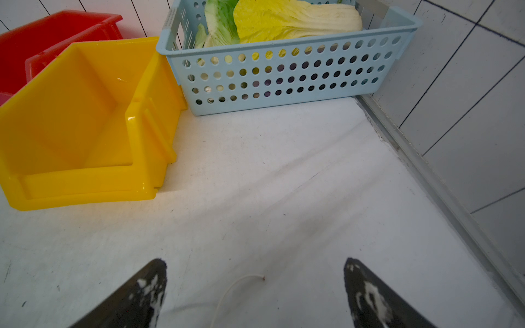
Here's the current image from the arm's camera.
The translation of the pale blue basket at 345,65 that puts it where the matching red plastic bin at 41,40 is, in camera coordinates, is 44 centimeters left, 7 centimeters up and 6 centimeters forward.
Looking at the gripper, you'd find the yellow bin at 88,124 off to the left in this shot.
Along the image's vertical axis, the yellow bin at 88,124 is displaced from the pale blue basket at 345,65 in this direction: down.
